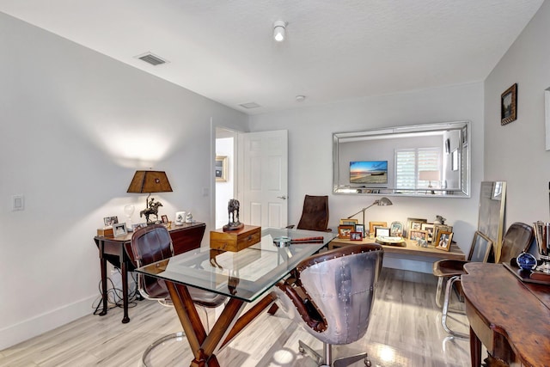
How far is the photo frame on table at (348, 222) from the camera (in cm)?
364.8
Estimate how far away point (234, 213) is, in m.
2.191
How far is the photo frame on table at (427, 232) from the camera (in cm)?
324.4
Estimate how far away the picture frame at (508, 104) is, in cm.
246.0
